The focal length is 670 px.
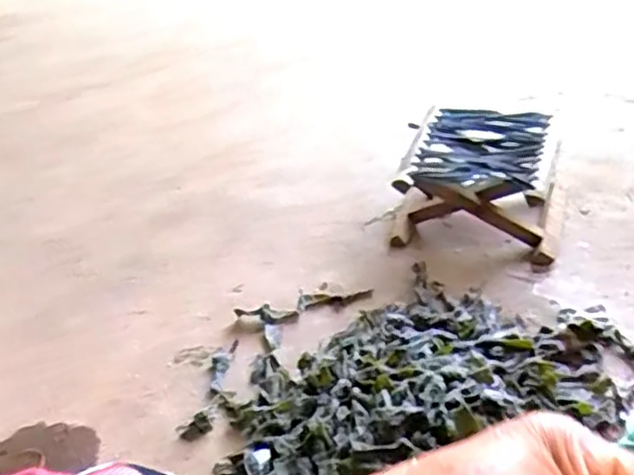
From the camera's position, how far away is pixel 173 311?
103.2cm

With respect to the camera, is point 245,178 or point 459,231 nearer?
point 459,231

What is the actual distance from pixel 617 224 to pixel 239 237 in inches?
25.03

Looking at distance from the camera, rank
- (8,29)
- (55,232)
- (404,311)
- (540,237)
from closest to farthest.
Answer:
(404,311)
(540,237)
(55,232)
(8,29)

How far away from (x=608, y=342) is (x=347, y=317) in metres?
0.35

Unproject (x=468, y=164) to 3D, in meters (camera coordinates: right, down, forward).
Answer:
(0.237, -0.115, 1.050)

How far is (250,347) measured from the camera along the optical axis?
0.96 meters

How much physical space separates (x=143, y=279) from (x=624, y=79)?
1.13 meters

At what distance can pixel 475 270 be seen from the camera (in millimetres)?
1034

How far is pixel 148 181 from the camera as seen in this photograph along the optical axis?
55.22 inches

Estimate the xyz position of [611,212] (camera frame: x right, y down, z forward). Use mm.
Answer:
(496, -42, 1133)

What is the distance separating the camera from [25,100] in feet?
5.77

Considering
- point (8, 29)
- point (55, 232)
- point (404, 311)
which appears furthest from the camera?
point (8, 29)

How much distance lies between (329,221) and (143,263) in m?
0.33

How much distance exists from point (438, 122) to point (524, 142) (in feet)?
0.51

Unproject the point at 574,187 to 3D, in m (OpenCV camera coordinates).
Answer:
(0.452, -0.087, 1.177)

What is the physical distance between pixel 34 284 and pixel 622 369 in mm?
936

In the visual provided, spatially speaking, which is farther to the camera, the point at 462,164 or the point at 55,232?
the point at 55,232

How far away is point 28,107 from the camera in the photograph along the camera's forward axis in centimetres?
175.4

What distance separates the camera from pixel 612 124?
1.37 meters

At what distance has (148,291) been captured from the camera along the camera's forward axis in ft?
3.53

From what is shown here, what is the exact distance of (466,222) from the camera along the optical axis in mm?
1147

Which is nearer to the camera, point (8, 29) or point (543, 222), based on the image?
point (543, 222)
